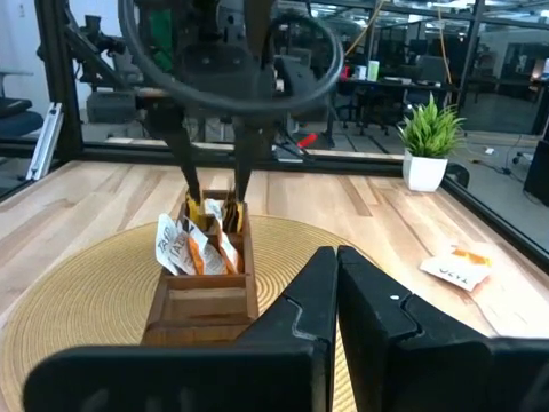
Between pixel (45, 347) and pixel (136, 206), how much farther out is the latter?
0.268 m
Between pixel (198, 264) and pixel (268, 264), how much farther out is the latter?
0.090 m
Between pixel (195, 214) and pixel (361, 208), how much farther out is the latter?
0.200 m
